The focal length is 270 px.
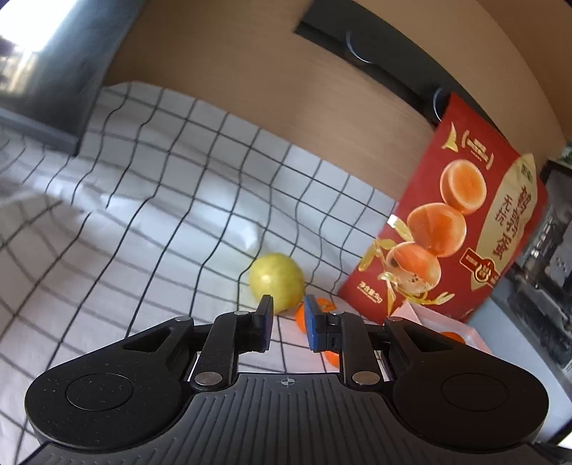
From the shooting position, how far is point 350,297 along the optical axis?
0.383m

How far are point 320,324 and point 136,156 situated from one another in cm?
28.4

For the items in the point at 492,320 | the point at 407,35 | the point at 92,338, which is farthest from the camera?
the point at 492,320

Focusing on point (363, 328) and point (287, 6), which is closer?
point (363, 328)

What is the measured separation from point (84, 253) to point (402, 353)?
274 millimetres

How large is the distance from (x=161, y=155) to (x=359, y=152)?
0.867ft

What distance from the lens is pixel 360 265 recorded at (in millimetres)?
371

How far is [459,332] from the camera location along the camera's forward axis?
36.2 cm

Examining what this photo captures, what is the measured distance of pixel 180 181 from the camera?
0.286 m

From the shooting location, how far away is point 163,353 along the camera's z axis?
6.7cm

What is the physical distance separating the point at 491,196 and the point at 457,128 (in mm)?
108

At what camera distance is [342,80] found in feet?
1.017

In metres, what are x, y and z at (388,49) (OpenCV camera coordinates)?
(0.137, -0.249, 0.275)

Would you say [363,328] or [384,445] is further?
[363,328]

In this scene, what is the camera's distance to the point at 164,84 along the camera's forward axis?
0.283m

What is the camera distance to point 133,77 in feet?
0.880

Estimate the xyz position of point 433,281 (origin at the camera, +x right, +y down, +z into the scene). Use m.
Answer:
(0.207, 0.065, 0.332)

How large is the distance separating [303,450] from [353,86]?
37.8 cm

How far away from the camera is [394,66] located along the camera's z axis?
0.946ft

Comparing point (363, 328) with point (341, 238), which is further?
point (341, 238)

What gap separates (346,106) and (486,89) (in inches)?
10.74

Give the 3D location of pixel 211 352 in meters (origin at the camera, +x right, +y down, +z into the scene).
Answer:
(-0.022, 0.034, 0.071)

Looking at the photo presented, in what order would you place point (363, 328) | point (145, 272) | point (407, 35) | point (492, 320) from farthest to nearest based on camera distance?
point (492, 320)
point (407, 35)
point (145, 272)
point (363, 328)
